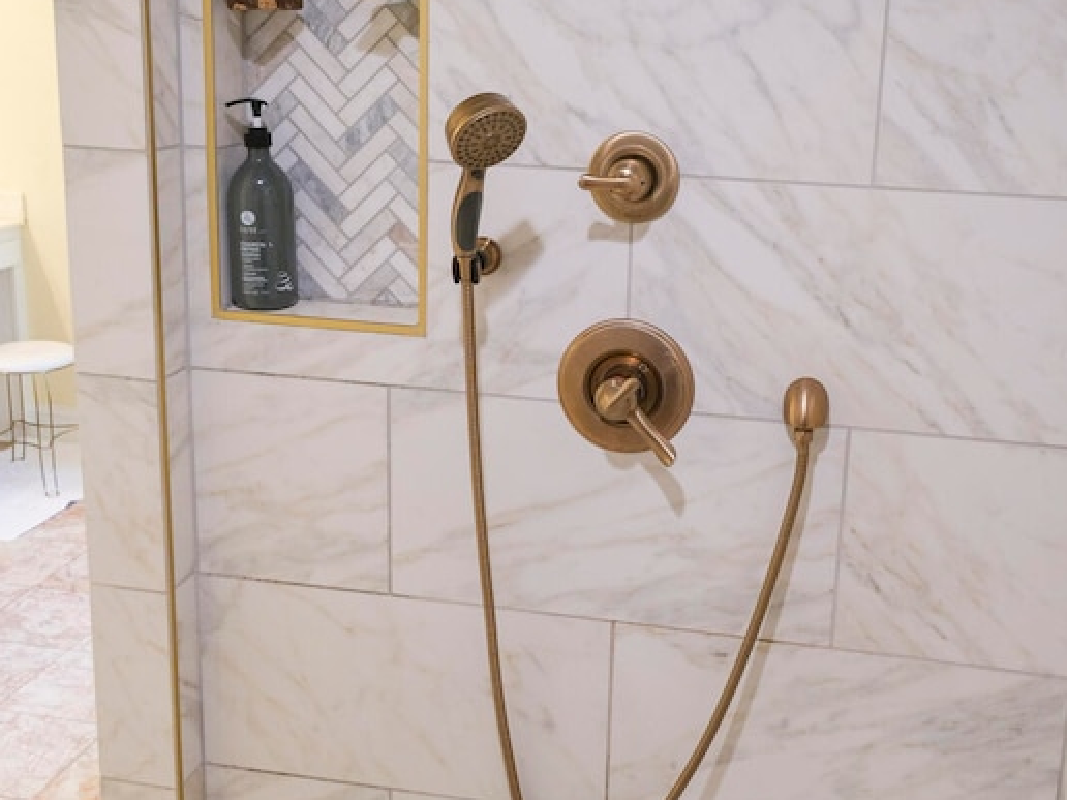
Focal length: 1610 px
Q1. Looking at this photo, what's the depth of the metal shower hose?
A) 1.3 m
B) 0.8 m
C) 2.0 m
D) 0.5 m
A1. C

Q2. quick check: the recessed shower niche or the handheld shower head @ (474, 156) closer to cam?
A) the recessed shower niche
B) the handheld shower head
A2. B

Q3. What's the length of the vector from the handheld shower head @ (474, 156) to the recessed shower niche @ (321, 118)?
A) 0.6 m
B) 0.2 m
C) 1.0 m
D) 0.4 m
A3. D

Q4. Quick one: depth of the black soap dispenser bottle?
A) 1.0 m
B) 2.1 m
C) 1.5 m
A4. B

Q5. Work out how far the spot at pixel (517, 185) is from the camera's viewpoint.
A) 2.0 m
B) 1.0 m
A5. A

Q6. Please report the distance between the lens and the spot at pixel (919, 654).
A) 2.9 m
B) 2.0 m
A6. B

